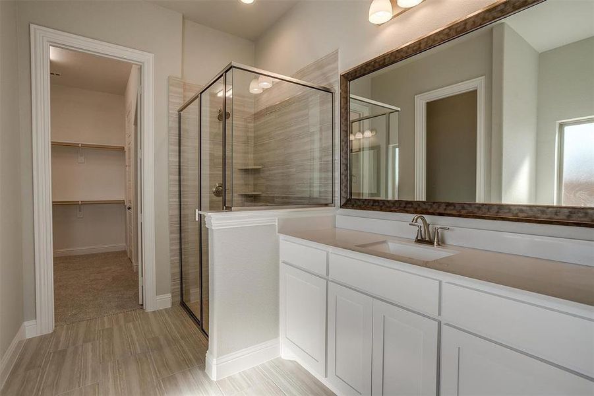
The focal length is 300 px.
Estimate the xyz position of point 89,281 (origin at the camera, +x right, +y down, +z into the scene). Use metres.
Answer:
(-2.52, 1.01, 3.60)

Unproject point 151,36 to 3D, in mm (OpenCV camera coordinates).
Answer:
(-1327, -1468, 2699)

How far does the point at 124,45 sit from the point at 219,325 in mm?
2472

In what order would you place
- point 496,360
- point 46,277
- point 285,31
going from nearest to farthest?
point 496,360, point 46,277, point 285,31

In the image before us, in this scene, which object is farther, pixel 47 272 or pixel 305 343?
pixel 47 272

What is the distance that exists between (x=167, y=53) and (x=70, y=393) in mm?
2686

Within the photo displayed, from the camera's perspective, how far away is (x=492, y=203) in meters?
1.41

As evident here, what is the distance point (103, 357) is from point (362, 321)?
1.79 meters

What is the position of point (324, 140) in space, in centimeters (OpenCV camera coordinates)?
(22, -44, 230)

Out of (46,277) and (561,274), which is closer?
(561,274)

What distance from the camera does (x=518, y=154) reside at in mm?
1302

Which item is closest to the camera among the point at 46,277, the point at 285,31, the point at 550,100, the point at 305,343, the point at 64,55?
the point at 550,100

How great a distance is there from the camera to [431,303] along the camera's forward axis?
1.10 meters

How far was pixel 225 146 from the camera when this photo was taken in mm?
1948

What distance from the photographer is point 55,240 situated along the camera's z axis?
4.86 meters

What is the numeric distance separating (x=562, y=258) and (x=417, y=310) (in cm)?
63

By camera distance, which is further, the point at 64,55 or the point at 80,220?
the point at 80,220

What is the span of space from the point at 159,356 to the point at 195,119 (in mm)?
1784

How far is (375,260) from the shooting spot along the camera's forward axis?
4.30ft

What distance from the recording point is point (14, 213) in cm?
204

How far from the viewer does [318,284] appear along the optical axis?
162cm

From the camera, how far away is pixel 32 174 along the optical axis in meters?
2.23

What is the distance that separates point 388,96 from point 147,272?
2.49m
